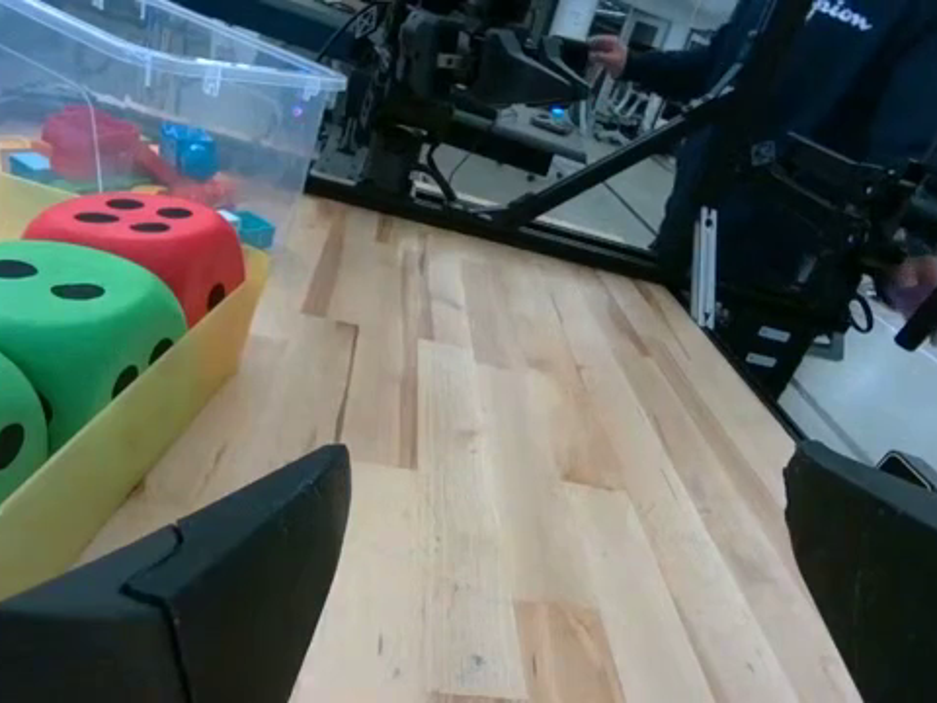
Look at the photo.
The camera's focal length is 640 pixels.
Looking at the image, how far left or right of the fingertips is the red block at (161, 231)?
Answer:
174 millimetres to the left
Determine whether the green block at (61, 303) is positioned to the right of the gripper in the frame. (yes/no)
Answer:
no
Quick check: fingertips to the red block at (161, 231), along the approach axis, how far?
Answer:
202 millimetres
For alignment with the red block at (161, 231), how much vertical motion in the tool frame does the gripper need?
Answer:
10 millimetres up
